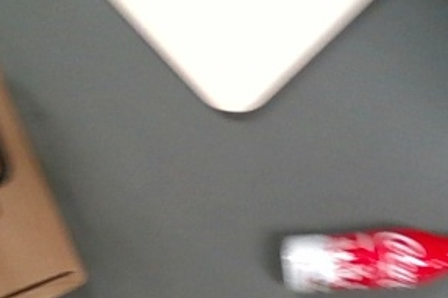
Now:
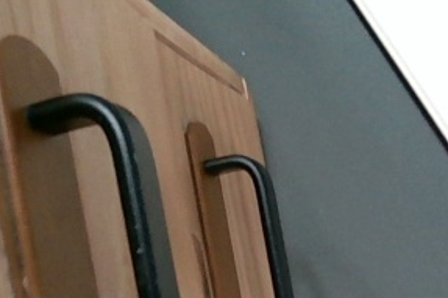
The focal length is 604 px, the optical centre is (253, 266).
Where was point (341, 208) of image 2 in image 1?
[31, 35]
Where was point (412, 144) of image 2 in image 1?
out of view
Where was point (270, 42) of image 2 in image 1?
out of view
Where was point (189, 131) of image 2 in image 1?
out of view
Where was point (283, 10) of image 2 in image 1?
out of view
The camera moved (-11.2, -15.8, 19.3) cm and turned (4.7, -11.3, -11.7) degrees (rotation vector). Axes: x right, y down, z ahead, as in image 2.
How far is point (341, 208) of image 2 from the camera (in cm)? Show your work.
In image 1: (31, 35)
Lens distortion: small
Without the rotation = (31, 35) rotated by (-4.7, 11.3, 11.7) degrees = (204, 73)
Parallax in x = 204 − 341 = -137 px
Pixels from centre = 204 − 253 = -49 px
Depth = (focal length × move right − pixels from centre × move ahead) / parallax = (604 × (-11.2) − (-49) × 19.3) / (-137) = (-6764.8 − (-945.7)) / (-137) = -5819.1 / (-137) = 42.5 cm
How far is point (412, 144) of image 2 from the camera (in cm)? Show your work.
In image 1: out of view, so can't triangulate
Depth ≈ 40.4 cm
